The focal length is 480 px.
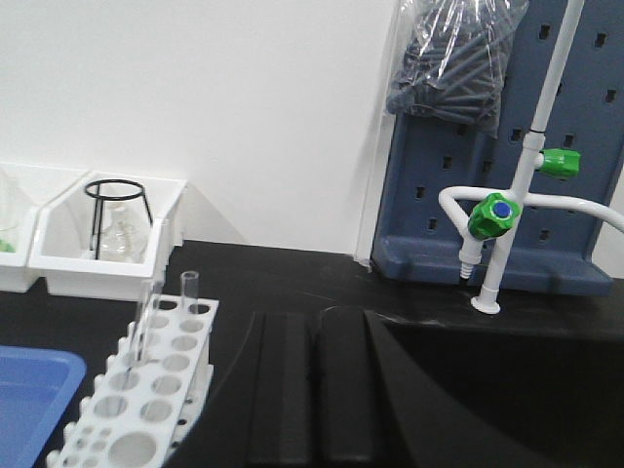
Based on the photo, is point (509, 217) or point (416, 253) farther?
point (416, 253)

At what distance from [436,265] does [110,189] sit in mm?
525

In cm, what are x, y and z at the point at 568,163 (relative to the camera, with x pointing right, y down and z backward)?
(35.2, -8.1, -67.2)

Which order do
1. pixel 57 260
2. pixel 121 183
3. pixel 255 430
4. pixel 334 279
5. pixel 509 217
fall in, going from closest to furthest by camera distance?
pixel 255 430, pixel 509 217, pixel 57 260, pixel 121 183, pixel 334 279

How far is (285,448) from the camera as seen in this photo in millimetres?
73

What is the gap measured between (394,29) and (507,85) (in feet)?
0.658

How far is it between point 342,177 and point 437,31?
278 millimetres

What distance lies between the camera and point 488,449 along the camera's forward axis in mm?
68

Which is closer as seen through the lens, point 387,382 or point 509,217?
point 387,382

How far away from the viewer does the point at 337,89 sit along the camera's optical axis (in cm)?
78.8

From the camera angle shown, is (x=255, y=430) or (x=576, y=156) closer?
(x=255, y=430)

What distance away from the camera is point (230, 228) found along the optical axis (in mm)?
871

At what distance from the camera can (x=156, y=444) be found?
0.343 meters

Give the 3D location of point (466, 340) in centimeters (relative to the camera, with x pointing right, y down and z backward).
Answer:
(22.7, 17.8, -72.3)

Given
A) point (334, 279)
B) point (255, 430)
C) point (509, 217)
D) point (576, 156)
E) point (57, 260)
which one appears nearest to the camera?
point (255, 430)

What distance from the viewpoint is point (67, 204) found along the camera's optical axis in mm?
699

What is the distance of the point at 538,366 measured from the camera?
74.8 cm

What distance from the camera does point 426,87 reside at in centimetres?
70.1

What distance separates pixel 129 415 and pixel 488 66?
2.106 feet

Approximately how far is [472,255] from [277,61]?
0.432 m

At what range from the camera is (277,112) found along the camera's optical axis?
0.795m

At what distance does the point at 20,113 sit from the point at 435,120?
0.665 meters

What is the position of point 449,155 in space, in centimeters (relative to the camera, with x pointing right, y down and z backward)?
(22.8, -11.2, -81.2)
